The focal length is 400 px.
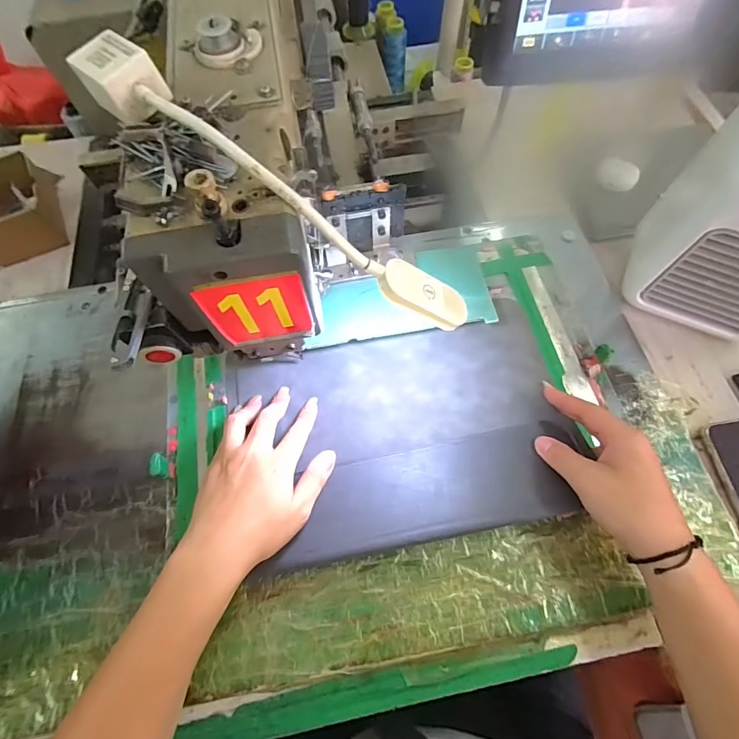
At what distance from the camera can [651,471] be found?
1.013 feet

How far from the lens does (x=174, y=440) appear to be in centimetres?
42.1

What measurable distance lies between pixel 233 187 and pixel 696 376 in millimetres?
515

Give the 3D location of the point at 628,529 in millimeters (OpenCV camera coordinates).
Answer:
(202, 125, 308)

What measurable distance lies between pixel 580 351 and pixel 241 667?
45.7 cm

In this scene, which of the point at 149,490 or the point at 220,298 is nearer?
the point at 220,298

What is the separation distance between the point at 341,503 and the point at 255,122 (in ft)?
1.04

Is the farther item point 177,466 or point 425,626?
point 177,466

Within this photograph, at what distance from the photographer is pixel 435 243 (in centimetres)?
52.2

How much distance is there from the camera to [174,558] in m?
0.31

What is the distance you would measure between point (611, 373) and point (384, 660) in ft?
1.22

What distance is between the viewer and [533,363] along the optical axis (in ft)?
1.45

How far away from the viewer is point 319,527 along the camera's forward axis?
1.186ft

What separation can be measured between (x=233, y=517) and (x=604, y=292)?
47.7 centimetres

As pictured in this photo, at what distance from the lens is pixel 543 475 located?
14.82 inches

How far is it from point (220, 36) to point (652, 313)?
1.673 feet

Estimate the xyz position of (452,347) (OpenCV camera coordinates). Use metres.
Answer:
(0.096, -0.026, 0.455)

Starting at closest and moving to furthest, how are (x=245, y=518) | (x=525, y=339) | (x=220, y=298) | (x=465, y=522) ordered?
(x=220, y=298)
(x=245, y=518)
(x=465, y=522)
(x=525, y=339)

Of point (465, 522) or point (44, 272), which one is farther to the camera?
point (44, 272)

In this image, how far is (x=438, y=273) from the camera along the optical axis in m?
0.47

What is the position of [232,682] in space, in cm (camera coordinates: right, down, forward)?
(-11.7, 26.6, 33.6)

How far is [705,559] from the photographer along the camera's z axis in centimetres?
28.7

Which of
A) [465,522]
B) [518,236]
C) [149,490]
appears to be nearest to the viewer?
[465,522]
